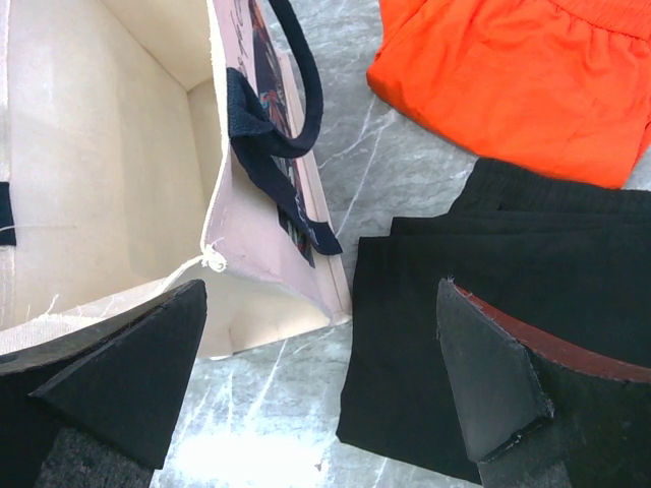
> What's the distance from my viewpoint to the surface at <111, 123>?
approximately 30.7 cm
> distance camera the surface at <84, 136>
approximately 27.3 cm
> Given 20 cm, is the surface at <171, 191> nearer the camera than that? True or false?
false
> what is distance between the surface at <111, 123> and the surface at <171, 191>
approximately 8.0 cm
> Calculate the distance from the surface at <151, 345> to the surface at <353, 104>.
approximately 40.4 cm
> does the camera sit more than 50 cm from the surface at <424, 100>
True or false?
false
